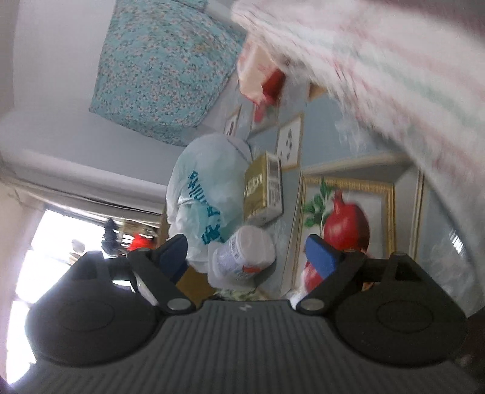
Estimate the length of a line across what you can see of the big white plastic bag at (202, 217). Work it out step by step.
Physical span ≈ 23.4 cm
Edges: (196, 270), (214, 134)
Span in the image = √((214 - 196)² + (270 - 134)²) = 137 px
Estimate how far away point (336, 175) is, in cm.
18.7
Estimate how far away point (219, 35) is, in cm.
151.3
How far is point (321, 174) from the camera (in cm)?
20.6
